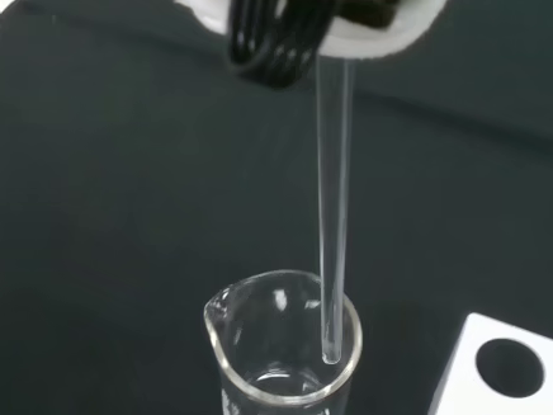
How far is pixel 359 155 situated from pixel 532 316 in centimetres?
15.9

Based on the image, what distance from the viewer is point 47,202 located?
521 millimetres

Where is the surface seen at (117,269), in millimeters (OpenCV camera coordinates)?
(-102, 40, 489)

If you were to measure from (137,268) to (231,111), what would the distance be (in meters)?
0.151

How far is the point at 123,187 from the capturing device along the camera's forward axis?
1.742 feet

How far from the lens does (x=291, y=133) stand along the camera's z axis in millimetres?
563

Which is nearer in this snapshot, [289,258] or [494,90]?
[289,258]

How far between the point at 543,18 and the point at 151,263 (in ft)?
1.244

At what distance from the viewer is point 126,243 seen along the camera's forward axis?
502 millimetres

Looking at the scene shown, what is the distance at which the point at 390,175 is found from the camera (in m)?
0.541

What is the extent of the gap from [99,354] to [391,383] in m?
0.171

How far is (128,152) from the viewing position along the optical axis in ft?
1.807

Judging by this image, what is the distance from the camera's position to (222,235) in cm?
50.7

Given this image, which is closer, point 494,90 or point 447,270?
point 447,270

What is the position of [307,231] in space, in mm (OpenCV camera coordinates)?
(20, 16, 510)

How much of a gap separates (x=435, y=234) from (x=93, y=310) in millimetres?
224

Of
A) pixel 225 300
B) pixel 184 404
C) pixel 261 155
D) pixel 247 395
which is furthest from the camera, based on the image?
pixel 261 155

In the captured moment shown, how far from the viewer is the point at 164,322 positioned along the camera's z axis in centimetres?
46.6

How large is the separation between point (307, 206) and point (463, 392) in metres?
0.203

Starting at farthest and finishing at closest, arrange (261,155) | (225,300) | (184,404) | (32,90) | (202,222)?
(32,90) > (261,155) > (202,222) > (184,404) > (225,300)

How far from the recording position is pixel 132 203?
20.57 inches

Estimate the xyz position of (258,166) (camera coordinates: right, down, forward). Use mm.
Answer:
(-13, -29, 543)

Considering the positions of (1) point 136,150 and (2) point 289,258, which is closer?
(2) point 289,258
